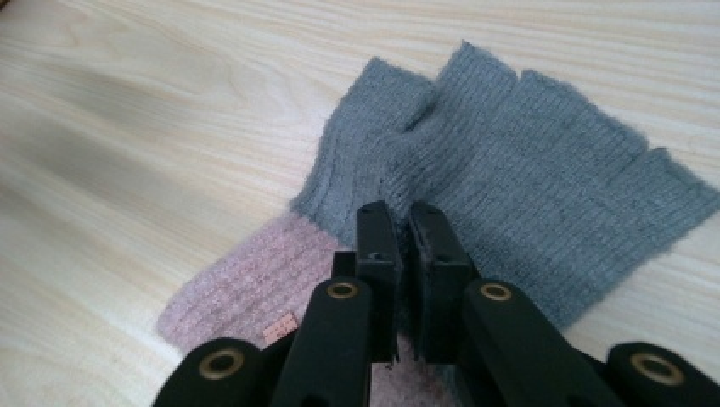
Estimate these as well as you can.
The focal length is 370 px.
Input: Give the pixel coordinates of the grey-and-pink knitted gloves.
Output: (510, 178)
Input: Estimate the true distance between the surface at (681, 133) and the surface at (201, 109).
Output: 23.0 centimeters
